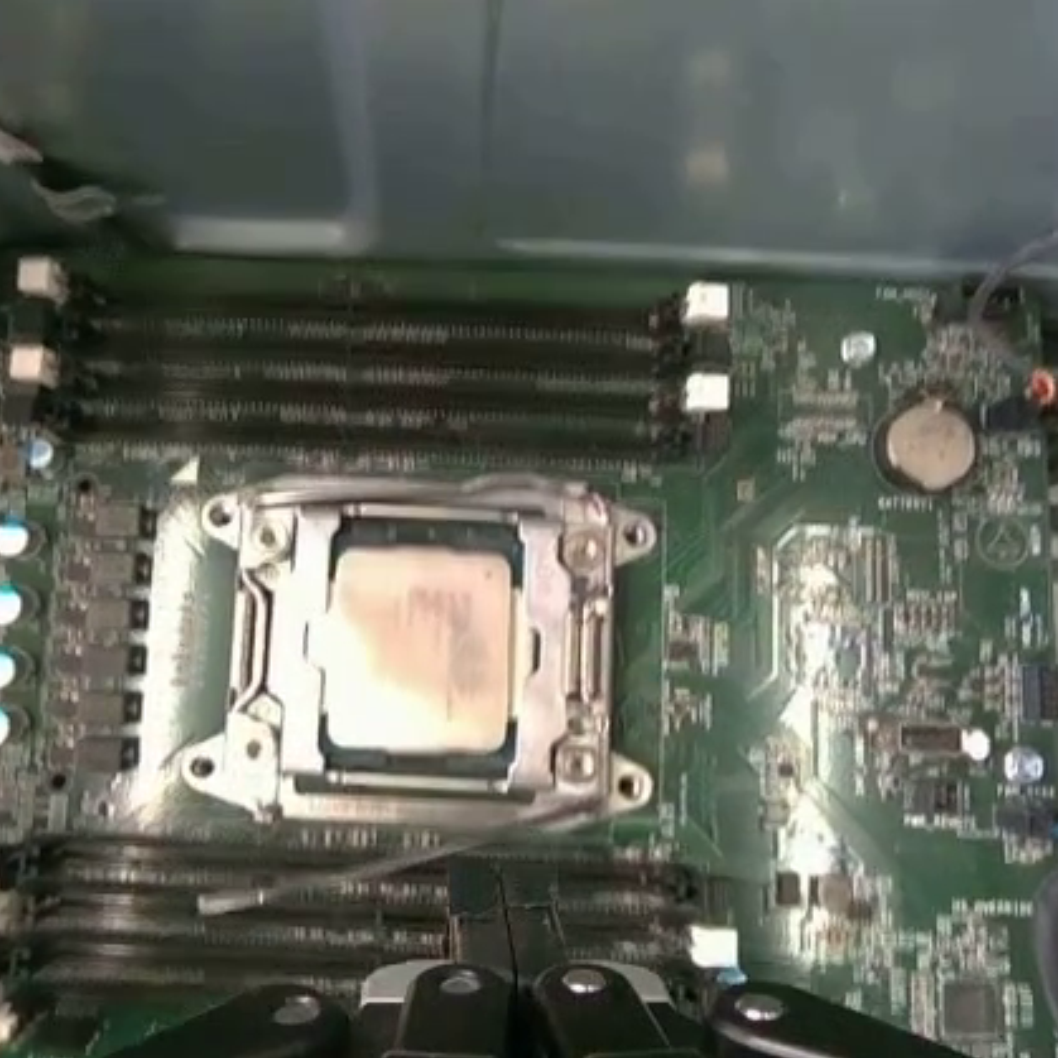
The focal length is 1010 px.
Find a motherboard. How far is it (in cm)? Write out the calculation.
Position in the image: (152, 594)
Edges: (349, 266), (349, 996)
Span in pixels = 996 - 266 = 730 px
True span ≈ 16.2 cm
Distance = focal length * true span / span in pixels = 1010 * 16.2 / 730 = 22.4 cm
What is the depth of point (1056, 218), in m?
0.206
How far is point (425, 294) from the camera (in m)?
0.235
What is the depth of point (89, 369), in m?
0.228
